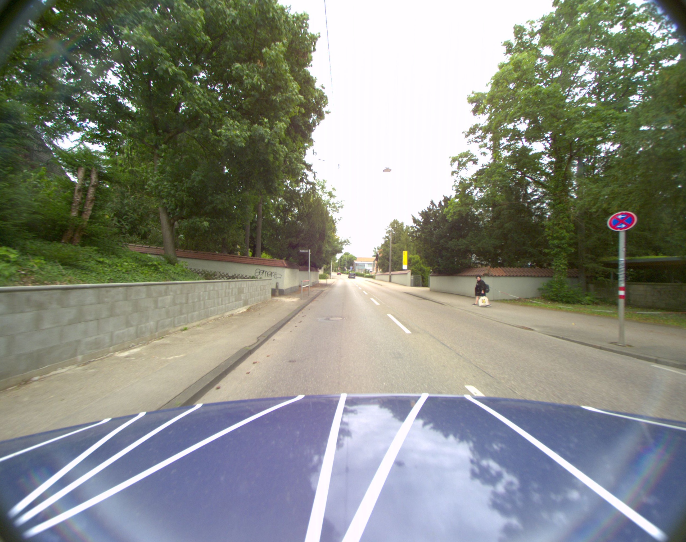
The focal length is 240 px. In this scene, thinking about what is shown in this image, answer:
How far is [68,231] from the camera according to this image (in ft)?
19.3

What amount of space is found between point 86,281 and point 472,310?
13.4m

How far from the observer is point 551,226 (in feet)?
44.3

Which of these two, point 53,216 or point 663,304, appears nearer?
point 53,216

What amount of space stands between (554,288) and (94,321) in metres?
18.2

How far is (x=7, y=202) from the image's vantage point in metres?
4.48

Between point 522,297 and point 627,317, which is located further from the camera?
point 522,297

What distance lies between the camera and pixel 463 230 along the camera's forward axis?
1629cm

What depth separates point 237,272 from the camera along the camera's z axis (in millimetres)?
14790

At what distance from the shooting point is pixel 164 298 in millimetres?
5350

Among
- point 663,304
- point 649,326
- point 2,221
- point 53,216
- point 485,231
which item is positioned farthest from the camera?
point 485,231

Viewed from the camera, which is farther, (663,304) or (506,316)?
(663,304)

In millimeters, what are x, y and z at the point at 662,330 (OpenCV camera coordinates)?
(9450, 1690, 7150)

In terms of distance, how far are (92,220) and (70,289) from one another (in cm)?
237

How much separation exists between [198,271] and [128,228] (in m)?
5.38

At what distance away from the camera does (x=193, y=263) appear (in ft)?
46.8

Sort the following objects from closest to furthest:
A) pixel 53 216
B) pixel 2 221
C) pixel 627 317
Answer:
pixel 2 221, pixel 53 216, pixel 627 317

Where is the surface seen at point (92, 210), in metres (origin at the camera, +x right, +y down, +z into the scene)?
(-6.60, -1.65, 6.32)

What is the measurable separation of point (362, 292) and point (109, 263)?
16.0m

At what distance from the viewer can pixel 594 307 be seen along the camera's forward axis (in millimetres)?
12244

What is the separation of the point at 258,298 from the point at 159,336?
235 inches

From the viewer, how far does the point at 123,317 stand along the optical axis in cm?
436

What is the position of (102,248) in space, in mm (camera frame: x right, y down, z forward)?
(-7275, -764, 7251)
